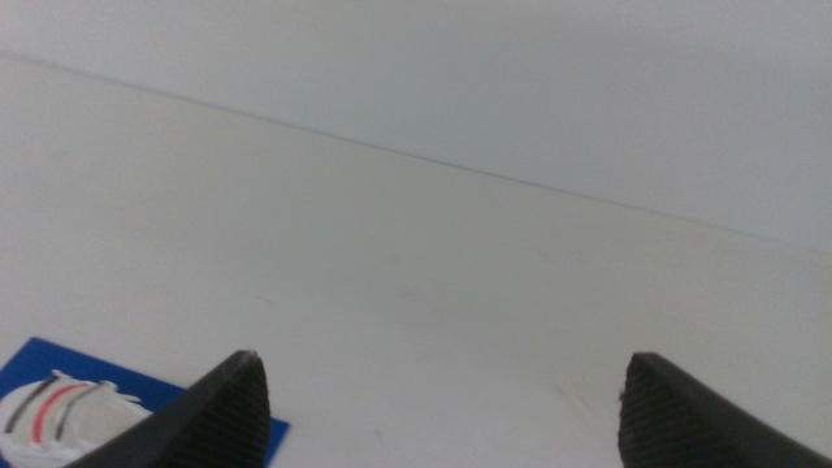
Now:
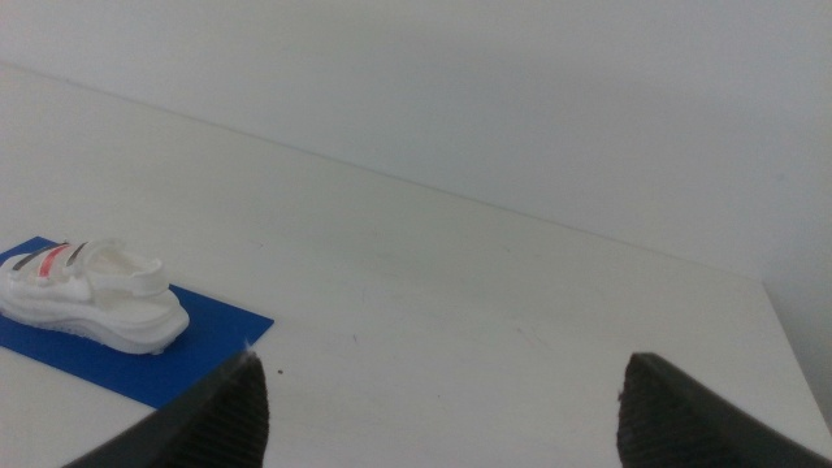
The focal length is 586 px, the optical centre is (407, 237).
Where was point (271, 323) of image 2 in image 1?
[286, 428]
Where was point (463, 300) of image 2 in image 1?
[495, 351]
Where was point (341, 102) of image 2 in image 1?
[342, 78]
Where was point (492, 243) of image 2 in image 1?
[526, 248]
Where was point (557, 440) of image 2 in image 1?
out of view
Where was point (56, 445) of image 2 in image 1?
out of view
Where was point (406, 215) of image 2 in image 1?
[428, 218]
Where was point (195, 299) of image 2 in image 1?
hidden
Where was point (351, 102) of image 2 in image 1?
[353, 77]
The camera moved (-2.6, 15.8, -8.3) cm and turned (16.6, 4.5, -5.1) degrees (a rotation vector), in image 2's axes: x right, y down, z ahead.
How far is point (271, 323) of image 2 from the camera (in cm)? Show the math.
In image 1: (286, 428)
Lens distortion: small
With the camera's turn undone = (286, 428) rotated by (-16.6, -4.5, 5.1) degrees = (186, 632)
Parallax in y = 632 − 323 = 309 px
Pixels from centre = 632 − 237 = 395 px
Depth = (focal length × move down − pixels from centre × move ahead) ÷ parallax = (586 × 15.8 − 395 × (-8.3)) ÷ 309 = (9258.8 − (-3278.5)) ÷ 309 = 12537.3 ÷ 309 = 40.6 cm
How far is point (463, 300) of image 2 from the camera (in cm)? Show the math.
In image 1: (495, 351)
Lens distortion: small
With the camera's turn undone = (495, 351) rotated by (-16.6, -4.5, 5.1) degrees = (436, 548)
Parallax in y = 548 − 300 = 248 px
Pixels from centre = 548 − 237 = 311 px
Depth = (focal length × move down − pixels from centre × move ahead) ÷ parallax = (586 × 15.8 − 311 × (-8.3)) ÷ 248 = (9258.8 − (-2581.3)) ÷ 248 = 11840.1 ÷ 248 = 47.7 cm
